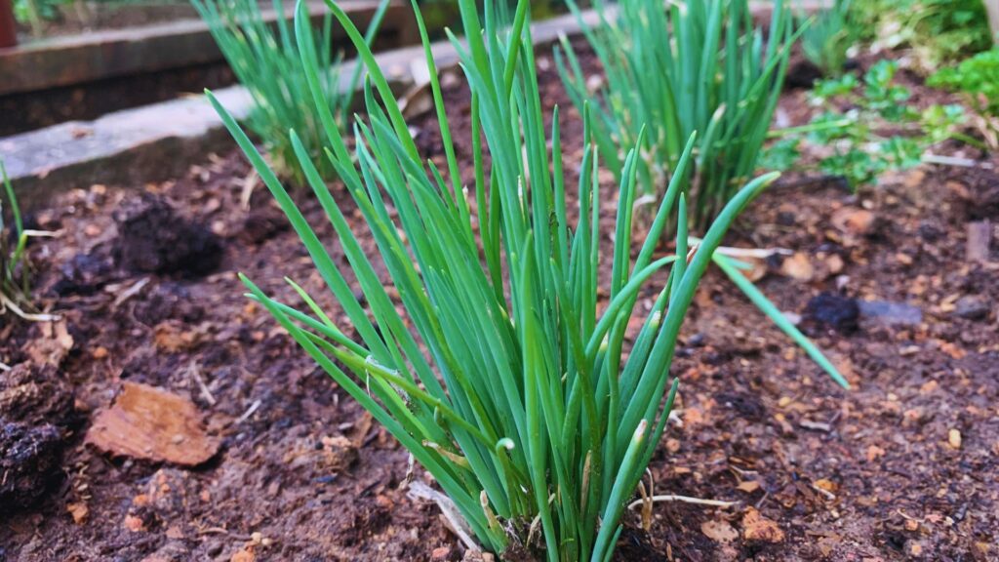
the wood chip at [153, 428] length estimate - 50 mm
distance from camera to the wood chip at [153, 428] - 445 mm
